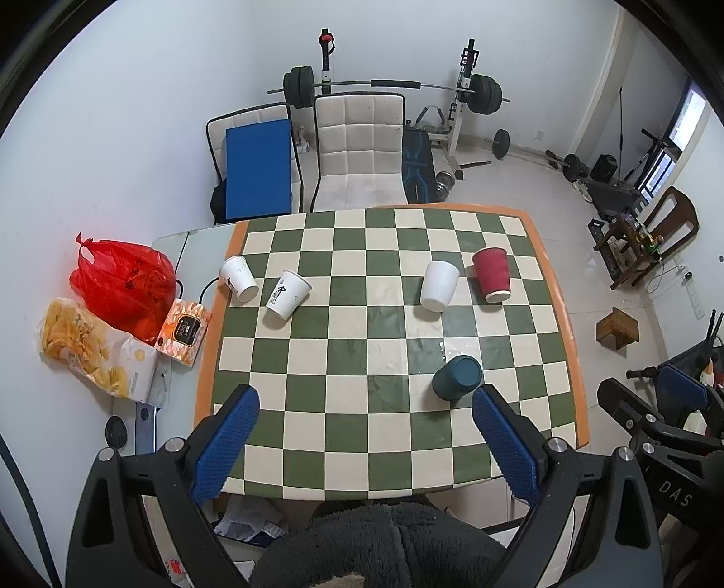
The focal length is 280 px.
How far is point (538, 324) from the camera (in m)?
0.573
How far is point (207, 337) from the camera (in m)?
0.560
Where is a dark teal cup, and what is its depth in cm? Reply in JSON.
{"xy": [457, 378], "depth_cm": 42.0}
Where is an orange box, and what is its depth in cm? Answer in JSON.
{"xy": [183, 333], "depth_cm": 50.8}
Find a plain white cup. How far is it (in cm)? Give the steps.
Location: (438, 285)
Edges: (432, 311), (445, 261)
Apparent size = √((445 - 432)² + (311 - 261)²) = 52 px
True size ≈ 10.8 cm
Distance from the camera = focal length · true size / apparent size = 280 · 10.8 / 52 = 58.2 cm
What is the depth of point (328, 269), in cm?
63.9
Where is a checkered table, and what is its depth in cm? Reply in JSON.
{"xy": [389, 457], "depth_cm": 45.7}
